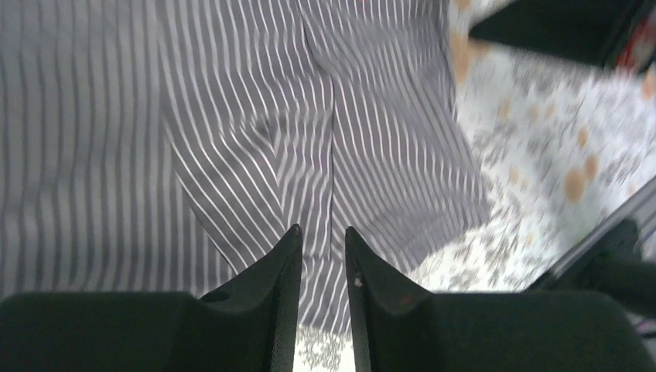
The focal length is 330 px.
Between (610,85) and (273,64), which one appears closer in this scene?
(273,64)

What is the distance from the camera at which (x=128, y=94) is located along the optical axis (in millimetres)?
169

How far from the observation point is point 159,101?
0.577 feet

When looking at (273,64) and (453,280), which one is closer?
(273,64)

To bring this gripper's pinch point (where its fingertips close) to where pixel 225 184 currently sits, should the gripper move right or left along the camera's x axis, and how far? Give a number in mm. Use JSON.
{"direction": "left", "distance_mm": 58}

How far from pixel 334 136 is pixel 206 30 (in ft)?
0.324

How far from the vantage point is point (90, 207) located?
163 mm

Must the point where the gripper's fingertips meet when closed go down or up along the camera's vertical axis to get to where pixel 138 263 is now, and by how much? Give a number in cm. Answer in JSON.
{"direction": "down", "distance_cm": 2.0}

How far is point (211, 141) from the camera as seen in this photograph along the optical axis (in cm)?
18.9

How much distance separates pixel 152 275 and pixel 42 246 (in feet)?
0.164

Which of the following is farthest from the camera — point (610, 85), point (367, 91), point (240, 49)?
point (610, 85)

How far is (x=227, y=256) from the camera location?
0.195 m

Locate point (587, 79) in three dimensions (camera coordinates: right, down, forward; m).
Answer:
(0.293, -0.125, 0.374)

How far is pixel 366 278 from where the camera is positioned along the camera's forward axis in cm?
8.8

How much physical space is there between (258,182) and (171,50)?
0.086 m

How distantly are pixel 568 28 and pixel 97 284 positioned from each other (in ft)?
0.925

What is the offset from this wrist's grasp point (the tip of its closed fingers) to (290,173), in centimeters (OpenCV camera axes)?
(-2.3, -2.9, 6.3)

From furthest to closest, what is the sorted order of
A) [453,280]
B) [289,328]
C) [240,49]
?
1. [453,280]
2. [240,49]
3. [289,328]

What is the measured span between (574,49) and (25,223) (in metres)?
0.289

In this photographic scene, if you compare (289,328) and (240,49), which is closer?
(289,328)

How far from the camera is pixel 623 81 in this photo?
1.352 ft

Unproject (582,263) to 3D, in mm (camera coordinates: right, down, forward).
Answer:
(285, 83, 370)

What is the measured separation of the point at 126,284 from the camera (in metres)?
0.171

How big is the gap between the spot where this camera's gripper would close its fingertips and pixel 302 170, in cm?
7.5

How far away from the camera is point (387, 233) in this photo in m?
0.248

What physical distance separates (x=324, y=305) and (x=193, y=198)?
0.111m

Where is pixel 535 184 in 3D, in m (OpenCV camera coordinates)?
(0.208, -0.006, 0.333)
